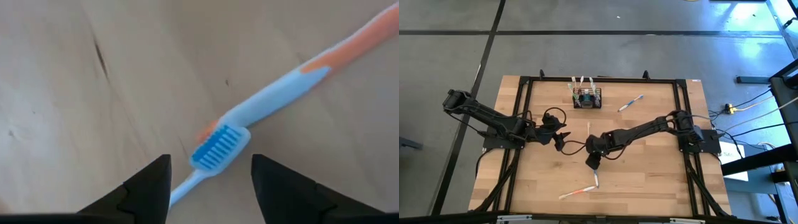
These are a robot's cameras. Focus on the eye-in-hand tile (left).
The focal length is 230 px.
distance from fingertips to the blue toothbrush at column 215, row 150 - 7 millimetres
